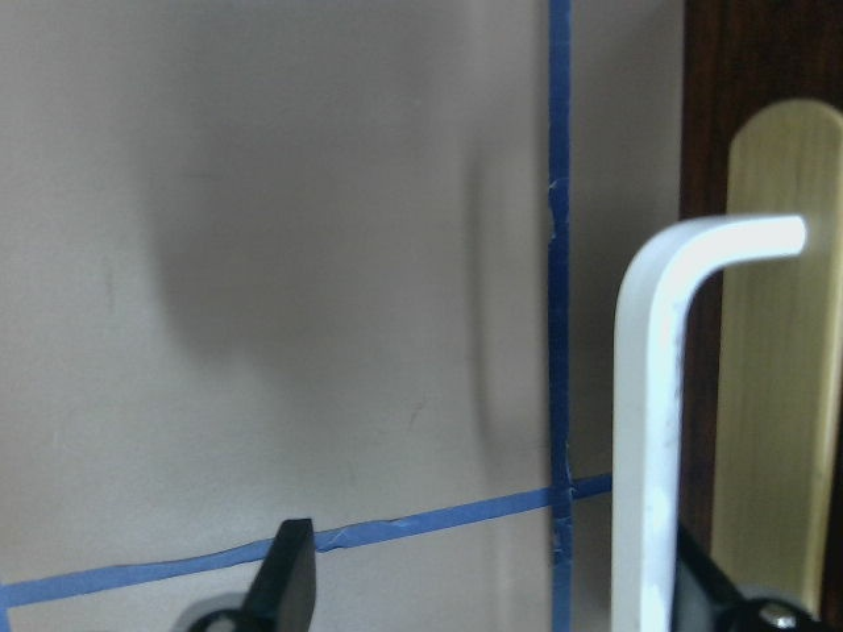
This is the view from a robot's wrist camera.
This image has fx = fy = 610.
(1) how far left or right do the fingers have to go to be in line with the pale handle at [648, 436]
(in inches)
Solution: Should be 1.6 inches to the right.
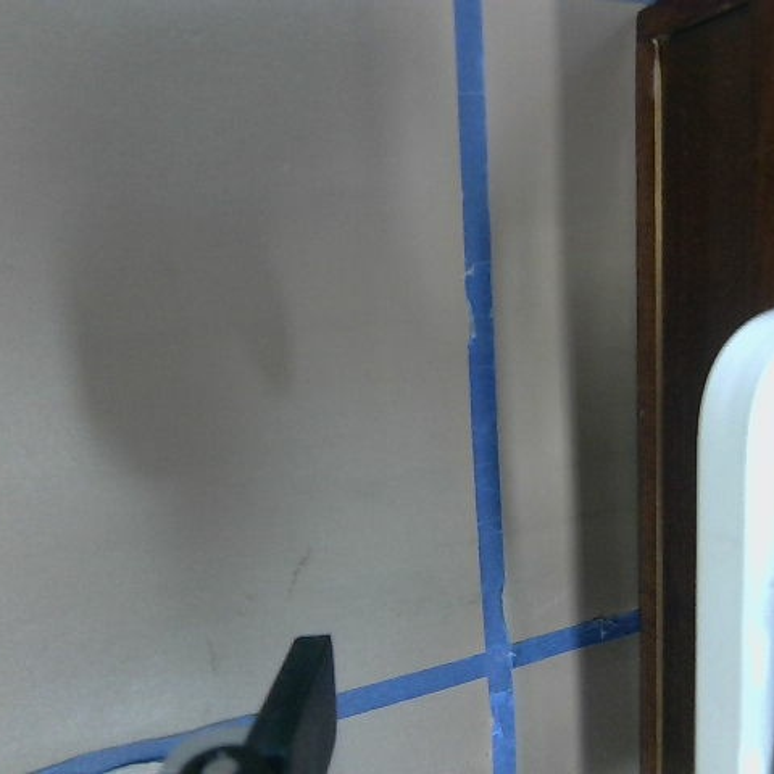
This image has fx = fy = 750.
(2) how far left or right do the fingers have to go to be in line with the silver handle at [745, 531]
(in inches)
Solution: Should be 1.4 inches to the right.
